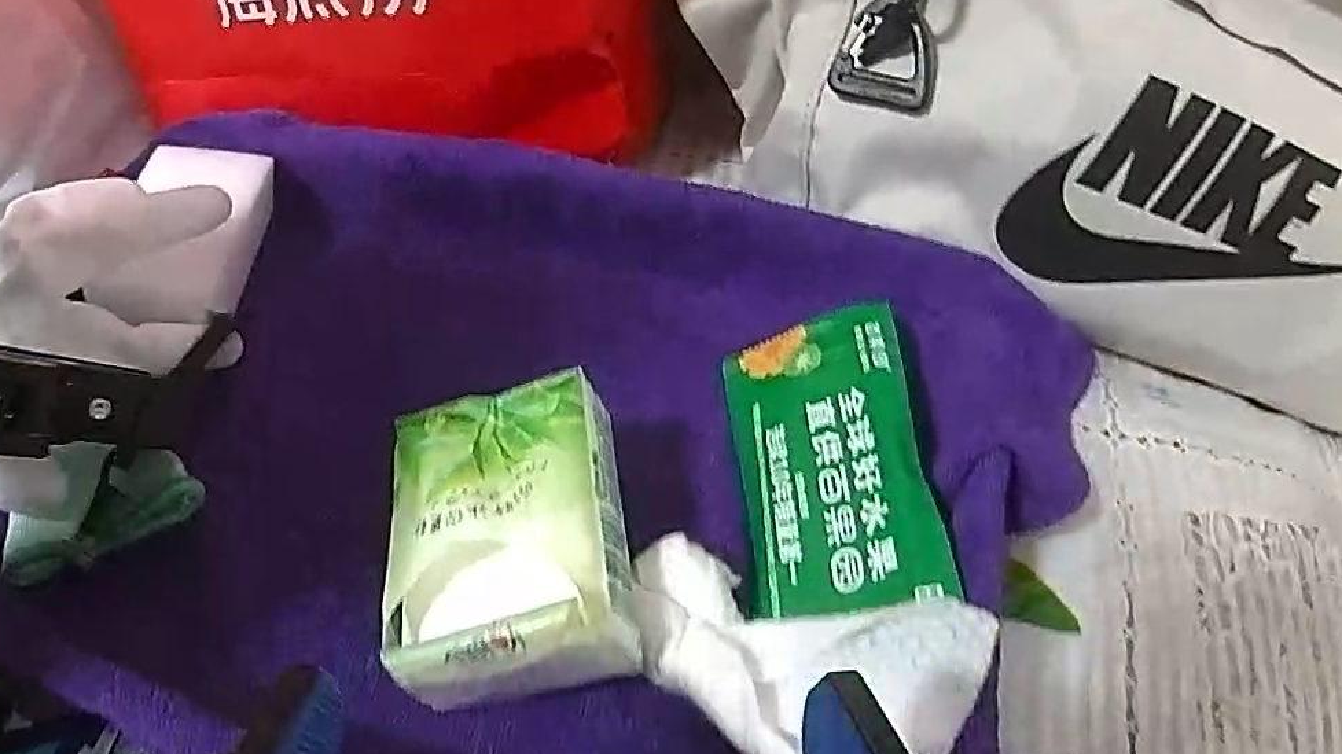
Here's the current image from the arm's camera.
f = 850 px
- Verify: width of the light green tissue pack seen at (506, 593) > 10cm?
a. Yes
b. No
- b.
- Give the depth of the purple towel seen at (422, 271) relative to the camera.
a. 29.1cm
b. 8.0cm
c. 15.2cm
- a.
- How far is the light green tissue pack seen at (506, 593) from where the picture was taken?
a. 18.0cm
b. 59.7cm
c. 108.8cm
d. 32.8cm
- a.
